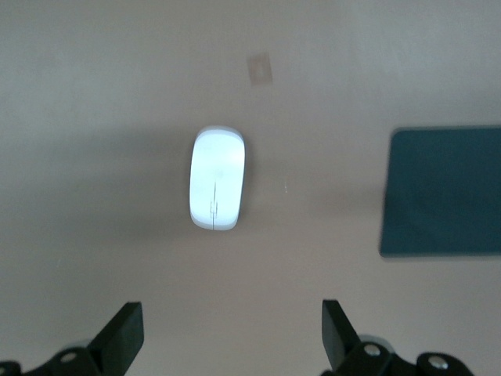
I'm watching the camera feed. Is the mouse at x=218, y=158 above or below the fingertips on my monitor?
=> above
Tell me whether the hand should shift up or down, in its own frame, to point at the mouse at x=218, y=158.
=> up
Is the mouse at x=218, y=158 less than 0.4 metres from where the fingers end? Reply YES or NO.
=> YES
